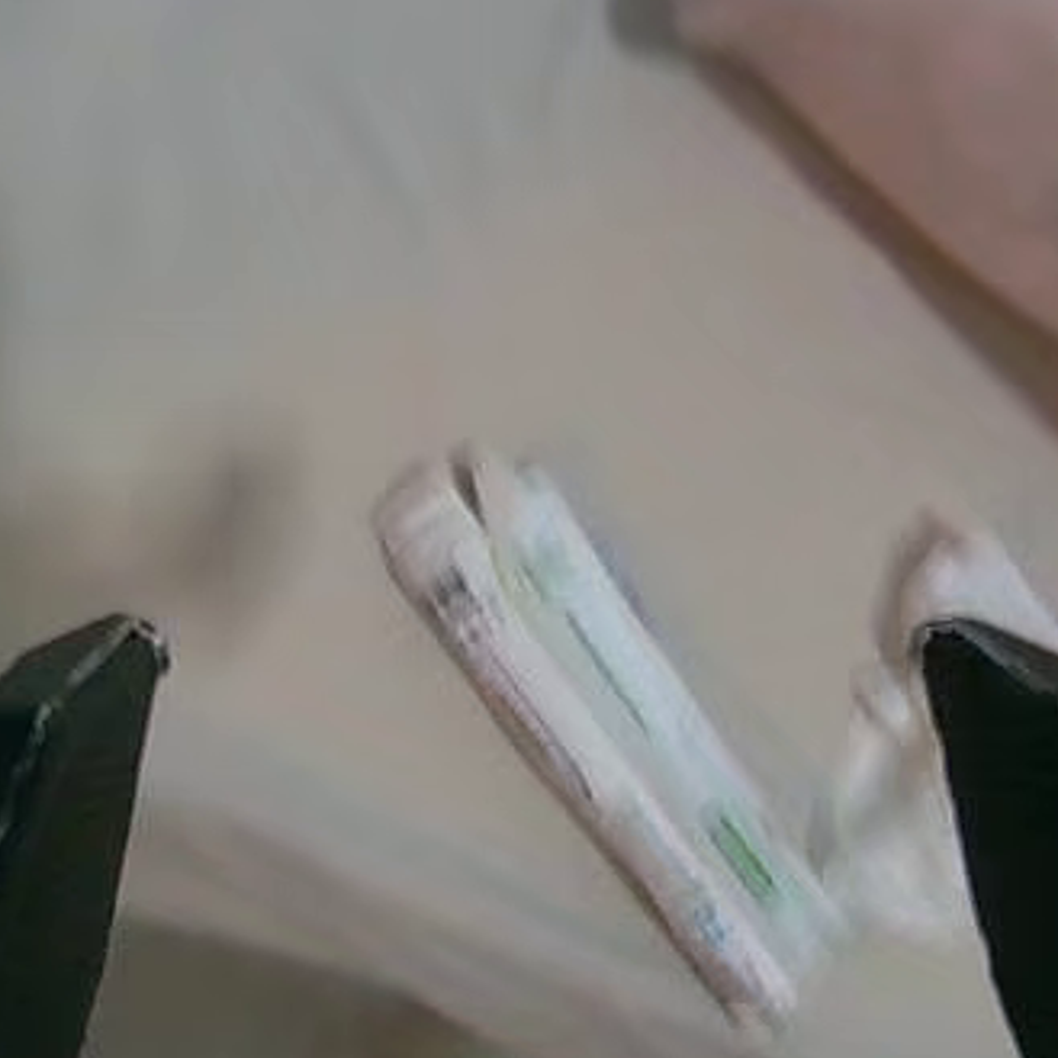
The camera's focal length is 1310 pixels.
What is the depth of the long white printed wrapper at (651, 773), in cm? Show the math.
True span ≈ 13.0 cm
Endpoints: (424, 465), (804, 980)
Span in the image = √((804 − 424)² + (980 − 465)²) = 640 px
Depth = focal length × true span ÷ span in the image = 1310 × 13.0 ÷ 640 = 26.6 cm
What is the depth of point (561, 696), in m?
0.269
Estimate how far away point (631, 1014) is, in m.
0.265
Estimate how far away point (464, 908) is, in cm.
26.5
